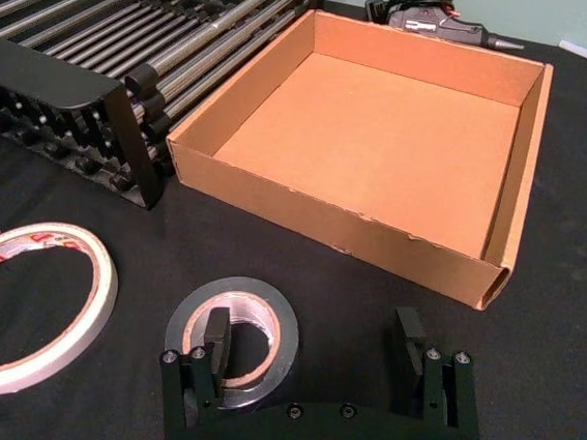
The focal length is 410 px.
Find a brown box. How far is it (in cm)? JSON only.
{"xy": [384, 142], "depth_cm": 30.2}
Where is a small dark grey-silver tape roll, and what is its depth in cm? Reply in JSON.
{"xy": [226, 292], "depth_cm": 20.3}
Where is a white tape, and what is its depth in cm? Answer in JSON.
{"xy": [11, 377], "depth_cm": 18.2}
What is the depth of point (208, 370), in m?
0.151
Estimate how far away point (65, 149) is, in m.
0.287
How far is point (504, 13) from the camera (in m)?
0.396
